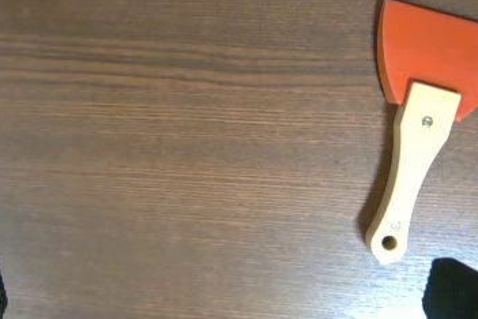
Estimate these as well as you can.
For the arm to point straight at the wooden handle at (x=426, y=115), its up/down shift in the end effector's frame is 0.05 metres down.
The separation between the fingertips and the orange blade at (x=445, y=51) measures 0.28 metres.
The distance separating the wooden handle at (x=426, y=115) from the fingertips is 0.26 metres.
